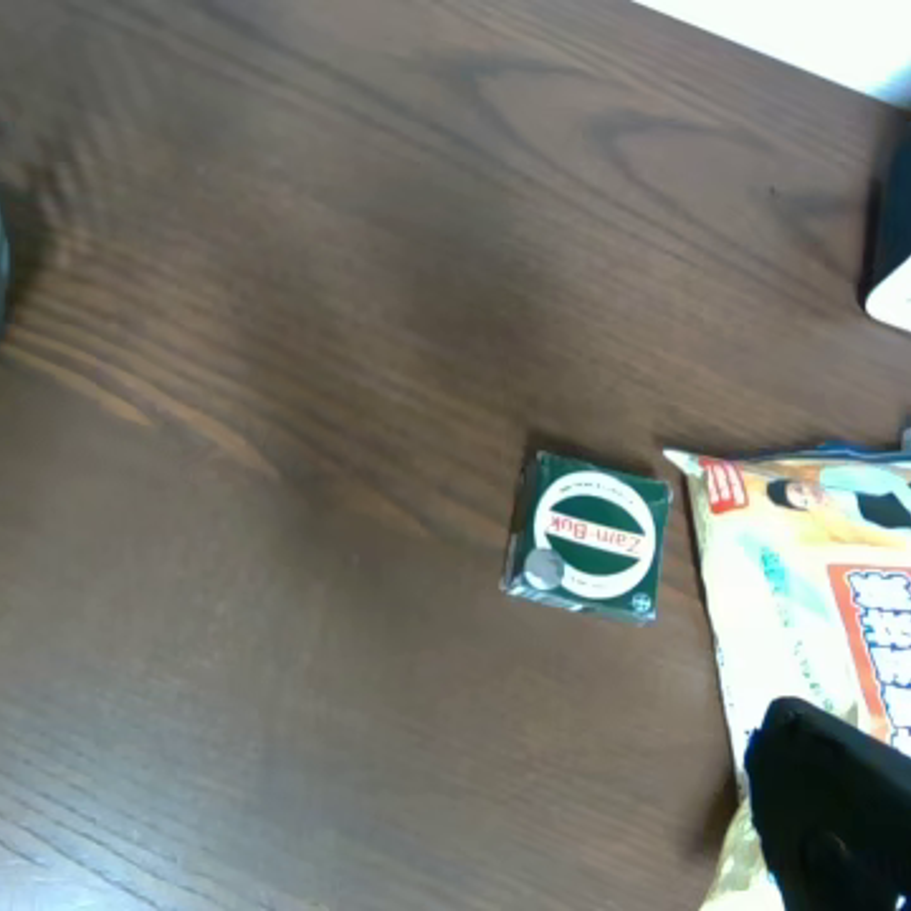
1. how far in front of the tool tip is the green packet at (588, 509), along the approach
0.242 meters
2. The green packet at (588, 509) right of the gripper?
Yes
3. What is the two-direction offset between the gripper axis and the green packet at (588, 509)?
Right: 0.106 meters, down: 0.107 meters
